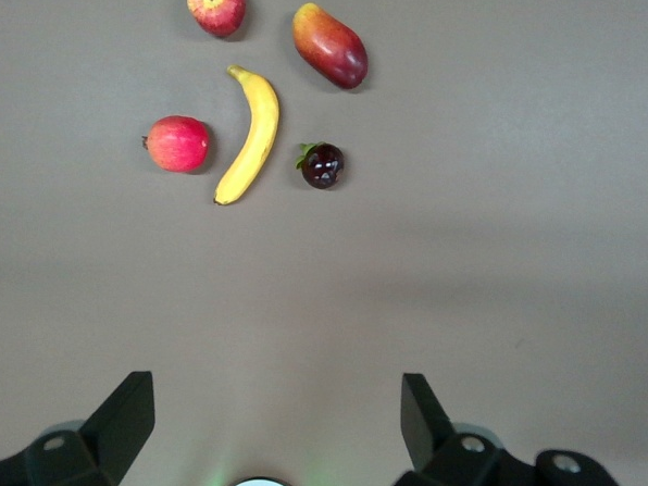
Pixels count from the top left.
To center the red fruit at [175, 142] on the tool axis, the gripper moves 15.5 centimeters to the left and 14.7 centimeters up.
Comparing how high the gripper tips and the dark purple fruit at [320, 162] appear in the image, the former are lower.
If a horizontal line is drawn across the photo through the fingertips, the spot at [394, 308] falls above it.
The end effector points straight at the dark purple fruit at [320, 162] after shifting 3.1 centimeters to the right and 12.3 centimeters up.
